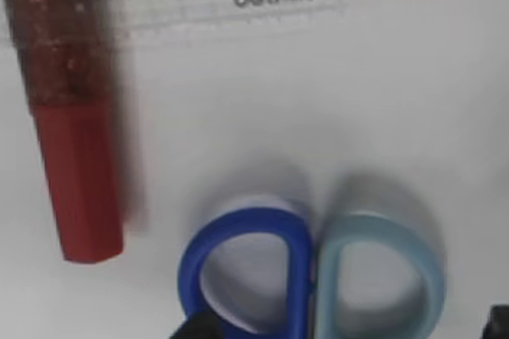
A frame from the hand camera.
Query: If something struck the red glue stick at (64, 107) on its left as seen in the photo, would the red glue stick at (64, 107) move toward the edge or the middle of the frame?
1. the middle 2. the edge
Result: 1
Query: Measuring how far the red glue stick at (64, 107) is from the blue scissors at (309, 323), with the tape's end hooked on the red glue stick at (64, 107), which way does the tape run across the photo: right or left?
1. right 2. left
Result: 1
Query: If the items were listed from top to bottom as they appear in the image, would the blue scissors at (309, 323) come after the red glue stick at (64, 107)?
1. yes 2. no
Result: 1
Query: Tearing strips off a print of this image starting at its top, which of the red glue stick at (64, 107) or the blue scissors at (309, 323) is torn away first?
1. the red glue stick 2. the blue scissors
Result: 1
